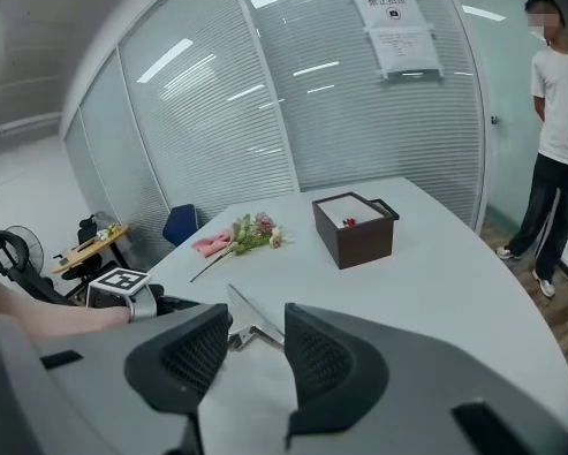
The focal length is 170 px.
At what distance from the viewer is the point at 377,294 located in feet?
0.974

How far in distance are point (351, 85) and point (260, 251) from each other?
85.2 cm

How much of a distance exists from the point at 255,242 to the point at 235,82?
87.7cm

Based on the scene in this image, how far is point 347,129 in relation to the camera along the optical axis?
2.561ft

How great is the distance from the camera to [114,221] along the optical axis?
5.646 ft

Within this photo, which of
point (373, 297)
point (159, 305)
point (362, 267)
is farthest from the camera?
point (362, 267)

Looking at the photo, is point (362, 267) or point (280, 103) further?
point (280, 103)

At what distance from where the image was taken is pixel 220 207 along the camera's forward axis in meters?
1.163

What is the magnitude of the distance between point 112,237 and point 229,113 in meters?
1.569

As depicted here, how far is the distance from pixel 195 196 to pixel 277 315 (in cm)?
114.9

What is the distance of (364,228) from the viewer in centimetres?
33.9

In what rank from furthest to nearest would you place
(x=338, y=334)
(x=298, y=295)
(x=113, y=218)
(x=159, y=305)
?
(x=113, y=218) → (x=298, y=295) → (x=159, y=305) → (x=338, y=334)

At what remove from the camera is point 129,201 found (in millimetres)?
1424

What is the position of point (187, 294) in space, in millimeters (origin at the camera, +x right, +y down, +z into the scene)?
(-244, 176, 390)

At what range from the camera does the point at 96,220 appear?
191.0cm

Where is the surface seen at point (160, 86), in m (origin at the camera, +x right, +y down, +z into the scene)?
(-0.809, -0.979, 0.805)

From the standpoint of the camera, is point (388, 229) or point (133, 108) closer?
point (388, 229)

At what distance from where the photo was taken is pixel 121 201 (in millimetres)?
1467

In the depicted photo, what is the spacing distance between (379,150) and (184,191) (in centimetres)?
129.3

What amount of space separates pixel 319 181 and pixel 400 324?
807 millimetres

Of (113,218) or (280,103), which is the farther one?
(113,218)

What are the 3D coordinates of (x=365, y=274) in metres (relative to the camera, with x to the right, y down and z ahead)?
(0.169, 0.096, 0.346)

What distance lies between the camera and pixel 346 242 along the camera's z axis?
34.7 cm
